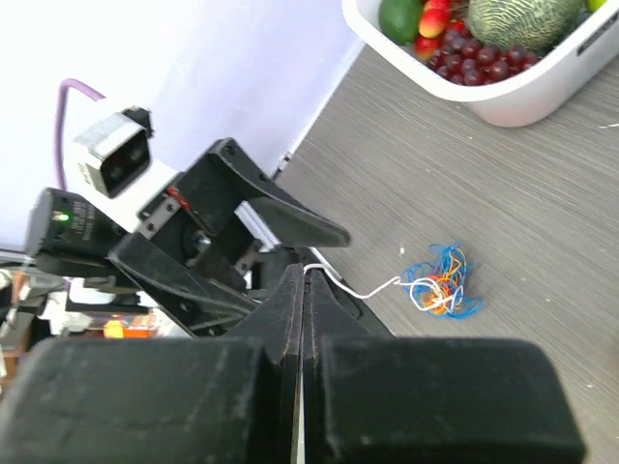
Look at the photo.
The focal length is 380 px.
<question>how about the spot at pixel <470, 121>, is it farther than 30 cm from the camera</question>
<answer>Yep</answer>
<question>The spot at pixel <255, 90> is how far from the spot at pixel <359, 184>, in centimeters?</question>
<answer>Roughly 27.5 cm.</answer>
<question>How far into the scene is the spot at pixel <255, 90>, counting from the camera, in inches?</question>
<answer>The depth is 28.3 in.</answer>
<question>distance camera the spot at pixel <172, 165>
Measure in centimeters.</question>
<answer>I'd estimate 72.2 cm.</answer>
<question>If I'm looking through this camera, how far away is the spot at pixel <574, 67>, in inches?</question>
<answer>15.7 in, roughly.</answer>
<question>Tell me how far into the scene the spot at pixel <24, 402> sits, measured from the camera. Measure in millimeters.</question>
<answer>Looks like 31 mm.</answer>
